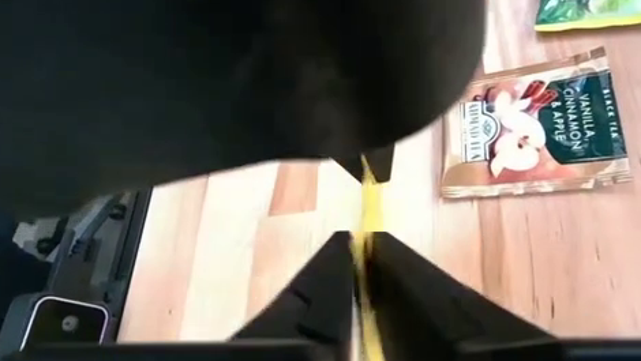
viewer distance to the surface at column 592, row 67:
20.0 cm
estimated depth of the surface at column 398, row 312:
7.8 cm
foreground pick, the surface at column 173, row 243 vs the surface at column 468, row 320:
the surface at column 468, row 320
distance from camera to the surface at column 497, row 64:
22.4 cm
